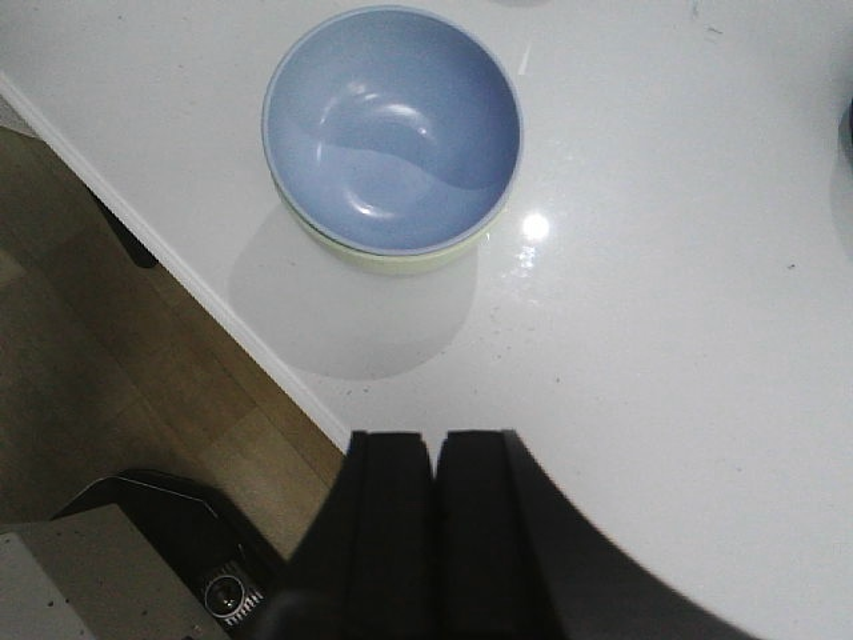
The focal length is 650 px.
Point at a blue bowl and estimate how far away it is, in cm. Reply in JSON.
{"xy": [392, 123], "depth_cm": 39.0}
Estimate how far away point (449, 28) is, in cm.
34.6
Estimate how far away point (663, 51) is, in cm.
47.0
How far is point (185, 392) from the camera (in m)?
1.048
